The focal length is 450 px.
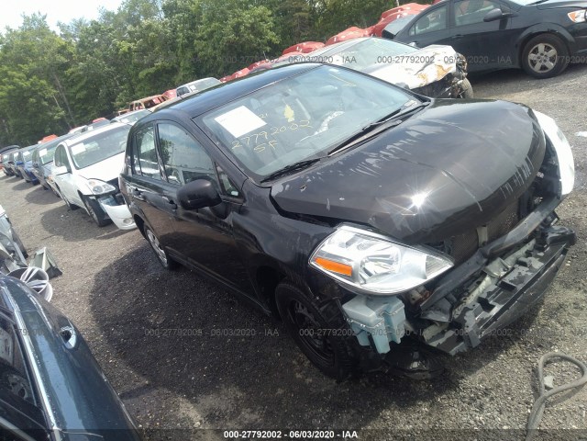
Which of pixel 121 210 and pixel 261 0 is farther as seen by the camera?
pixel 261 0

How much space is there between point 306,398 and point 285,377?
0.91 ft

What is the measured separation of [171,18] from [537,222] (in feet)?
148

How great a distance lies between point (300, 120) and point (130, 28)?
5027 cm

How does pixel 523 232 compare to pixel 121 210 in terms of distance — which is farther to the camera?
pixel 121 210

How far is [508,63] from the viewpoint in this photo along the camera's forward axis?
25.7ft

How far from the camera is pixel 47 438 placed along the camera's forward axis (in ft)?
5.25

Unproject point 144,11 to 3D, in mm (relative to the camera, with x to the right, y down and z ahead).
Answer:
(-18011, -25215, 54281)

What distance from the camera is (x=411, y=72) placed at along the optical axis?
6.49 metres

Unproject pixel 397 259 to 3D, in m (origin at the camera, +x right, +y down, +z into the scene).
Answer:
(0.50, 0.19, 2.15)

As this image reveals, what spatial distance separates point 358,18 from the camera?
100ft

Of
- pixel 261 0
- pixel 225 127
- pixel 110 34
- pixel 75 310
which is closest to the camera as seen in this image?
pixel 225 127

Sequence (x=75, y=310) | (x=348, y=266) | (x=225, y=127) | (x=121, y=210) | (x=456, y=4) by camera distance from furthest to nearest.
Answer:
1. (x=456, y=4)
2. (x=121, y=210)
3. (x=75, y=310)
4. (x=225, y=127)
5. (x=348, y=266)

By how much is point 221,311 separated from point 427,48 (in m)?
5.27

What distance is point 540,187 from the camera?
9.30 feet

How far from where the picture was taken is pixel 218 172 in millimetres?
3014

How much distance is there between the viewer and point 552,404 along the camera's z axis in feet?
7.38

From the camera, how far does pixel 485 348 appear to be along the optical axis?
2.72m

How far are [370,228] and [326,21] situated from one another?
3257 centimetres

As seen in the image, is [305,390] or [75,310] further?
[75,310]

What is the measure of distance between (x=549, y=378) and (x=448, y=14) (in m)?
7.91

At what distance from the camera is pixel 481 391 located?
2447mm

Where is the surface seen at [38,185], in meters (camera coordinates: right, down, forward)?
(-11.19, -1.55, 19.75)
